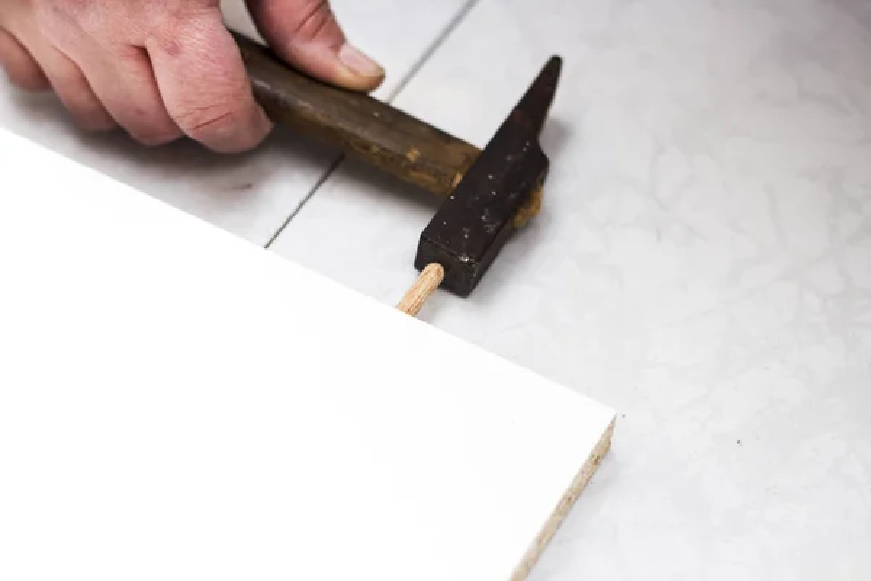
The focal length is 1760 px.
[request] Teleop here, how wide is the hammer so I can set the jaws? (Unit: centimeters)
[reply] 12
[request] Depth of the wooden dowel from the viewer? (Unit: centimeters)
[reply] 67
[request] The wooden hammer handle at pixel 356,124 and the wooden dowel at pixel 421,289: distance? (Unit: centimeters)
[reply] 8
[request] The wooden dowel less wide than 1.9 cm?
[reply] Yes.
